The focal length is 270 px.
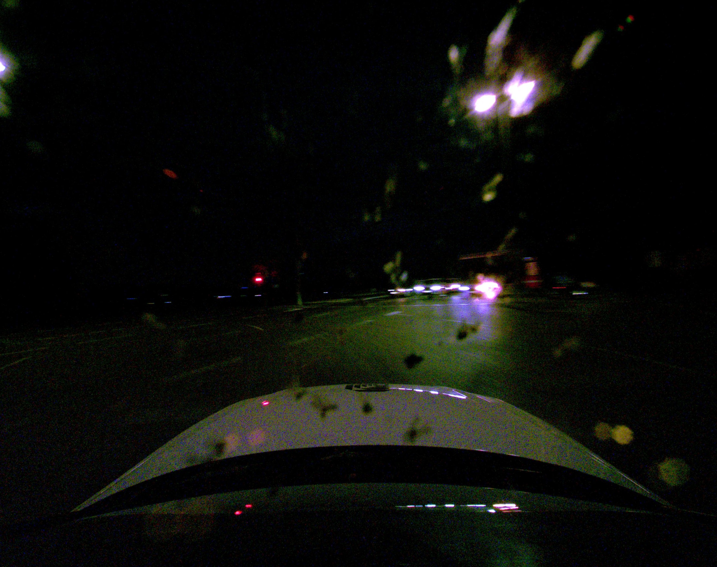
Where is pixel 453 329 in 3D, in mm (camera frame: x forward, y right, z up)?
(8159, 2736, -1421)

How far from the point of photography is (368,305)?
18.0m

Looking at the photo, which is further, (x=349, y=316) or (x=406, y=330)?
(x=349, y=316)

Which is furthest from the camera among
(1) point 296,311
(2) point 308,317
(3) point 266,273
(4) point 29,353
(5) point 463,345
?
(3) point 266,273

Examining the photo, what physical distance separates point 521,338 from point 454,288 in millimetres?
23424

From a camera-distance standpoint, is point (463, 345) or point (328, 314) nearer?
point (463, 345)

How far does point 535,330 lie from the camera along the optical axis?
23.8 feet

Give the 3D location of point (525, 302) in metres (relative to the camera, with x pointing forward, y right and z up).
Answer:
(14.08, 8.48, -1.07)

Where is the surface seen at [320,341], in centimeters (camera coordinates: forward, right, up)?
(737, -118, -162)

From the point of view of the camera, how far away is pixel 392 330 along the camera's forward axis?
8.57 m

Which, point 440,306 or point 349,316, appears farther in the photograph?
point 440,306

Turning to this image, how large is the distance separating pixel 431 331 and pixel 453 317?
317 centimetres

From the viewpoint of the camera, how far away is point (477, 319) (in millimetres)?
9854

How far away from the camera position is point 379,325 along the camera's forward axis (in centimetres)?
959

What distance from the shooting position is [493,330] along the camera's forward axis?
24.9 ft

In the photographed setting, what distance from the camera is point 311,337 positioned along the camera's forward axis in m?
8.18

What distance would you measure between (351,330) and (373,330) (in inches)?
30.0

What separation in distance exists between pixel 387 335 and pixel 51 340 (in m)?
12.3

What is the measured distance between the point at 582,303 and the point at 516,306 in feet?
9.63

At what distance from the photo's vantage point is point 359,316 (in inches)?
490

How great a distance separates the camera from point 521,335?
680cm

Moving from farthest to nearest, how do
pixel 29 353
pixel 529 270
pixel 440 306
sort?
pixel 529 270 → pixel 440 306 → pixel 29 353

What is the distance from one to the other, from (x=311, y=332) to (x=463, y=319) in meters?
5.57
